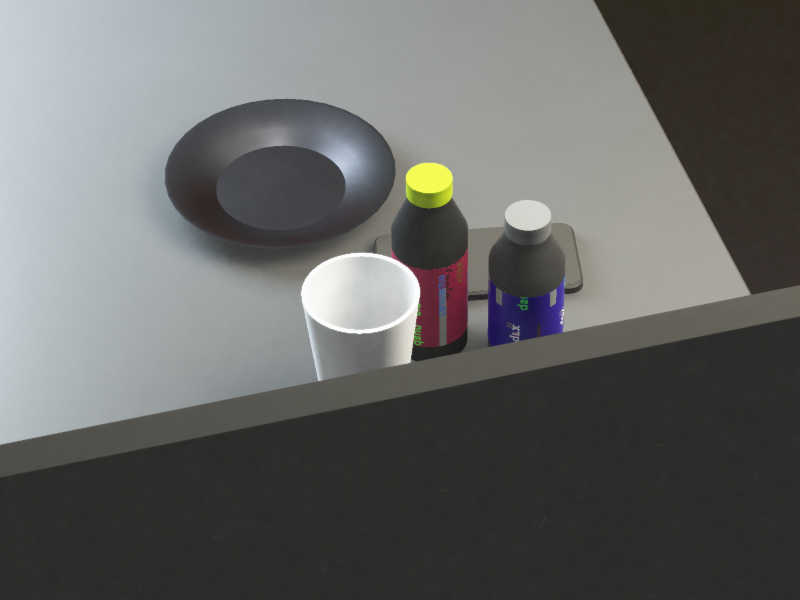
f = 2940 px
What's the z-distance of the plate at (280, 173) from the camera? A rough figure will do. Tell me briefly.
=> Its depth is about 211 centimeters.
which one is more distant the surface at (459, 421) or the surface at (348, 189)
Tell me briefly.
=> The surface at (348, 189) sits farther back.
the depth at the cup at (360, 314)? A rough figure will do. Tell me briefly.
=> 193 centimeters or so.
Depth of the bottle at (525, 277) from the viewer? A rough figure will do. Tell me briefly.
=> Roughly 190 centimeters.
What depth would a depth sensor at the camera report for the surface at (424, 114)? A rough figure will do. Tell me briefly.
=> Roughly 217 centimeters from the viewpoint.
What is the true 3D distance from the surface at (424, 114) to the cup at (360, 314)? A rough figure will do. Tell me briefly.
=> Around 28 centimeters, point to point.
